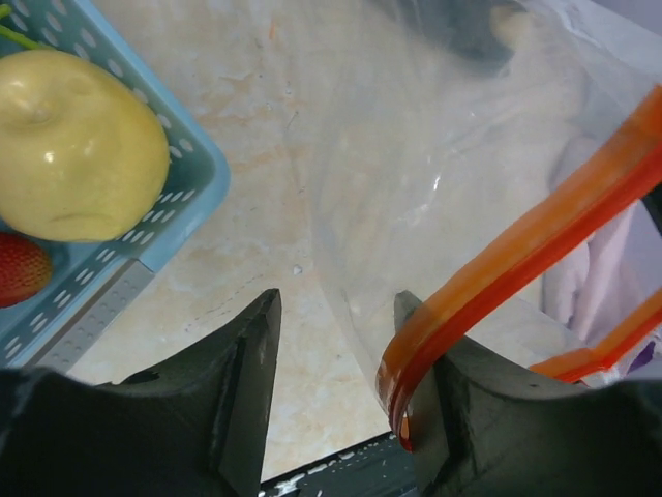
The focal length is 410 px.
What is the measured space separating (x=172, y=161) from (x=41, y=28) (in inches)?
3.17

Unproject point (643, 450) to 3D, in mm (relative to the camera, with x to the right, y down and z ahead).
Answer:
(26, 17, 34)

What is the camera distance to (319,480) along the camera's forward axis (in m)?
0.34

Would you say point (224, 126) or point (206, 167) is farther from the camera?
point (224, 126)

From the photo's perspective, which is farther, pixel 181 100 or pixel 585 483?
pixel 181 100

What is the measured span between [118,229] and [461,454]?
0.16m

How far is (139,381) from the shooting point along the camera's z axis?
7.2 cm

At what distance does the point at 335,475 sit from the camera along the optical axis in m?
0.35

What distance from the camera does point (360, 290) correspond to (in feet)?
1.21

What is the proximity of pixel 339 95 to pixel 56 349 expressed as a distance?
286mm

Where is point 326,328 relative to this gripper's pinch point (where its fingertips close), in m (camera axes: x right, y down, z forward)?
(-0.009, 0.049, 0.199)

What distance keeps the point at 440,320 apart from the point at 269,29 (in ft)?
0.97

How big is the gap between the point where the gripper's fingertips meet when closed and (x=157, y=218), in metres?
0.11

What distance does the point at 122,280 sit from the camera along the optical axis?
173 mm

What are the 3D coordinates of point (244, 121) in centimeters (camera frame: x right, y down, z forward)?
(-6.8, -9.4, 29.9)

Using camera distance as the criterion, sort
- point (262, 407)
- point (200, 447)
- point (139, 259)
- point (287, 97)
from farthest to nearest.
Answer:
1. point (287, 97)
2. point (139, 259)
3. point (262, 407)
4. point (200, 447)

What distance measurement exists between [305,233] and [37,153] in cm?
21.1

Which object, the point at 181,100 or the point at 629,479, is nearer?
the point at 629,479

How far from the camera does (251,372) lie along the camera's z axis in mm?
105

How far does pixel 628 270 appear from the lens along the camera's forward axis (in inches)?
27.32

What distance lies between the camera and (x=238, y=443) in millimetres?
92

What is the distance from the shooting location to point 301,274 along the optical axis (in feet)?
1.09

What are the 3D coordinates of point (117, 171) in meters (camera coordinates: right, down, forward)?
(-0.087, -0.031, 0.159)

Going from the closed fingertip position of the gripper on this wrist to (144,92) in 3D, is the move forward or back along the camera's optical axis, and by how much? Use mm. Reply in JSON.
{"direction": "forward", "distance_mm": 35}

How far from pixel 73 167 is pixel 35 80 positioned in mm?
34

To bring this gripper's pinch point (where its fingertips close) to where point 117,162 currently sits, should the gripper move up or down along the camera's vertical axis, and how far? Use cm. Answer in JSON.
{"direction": "up", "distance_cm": 5.3}

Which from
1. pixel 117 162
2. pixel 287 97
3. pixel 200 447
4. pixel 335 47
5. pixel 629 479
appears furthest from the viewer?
pixel 335 47
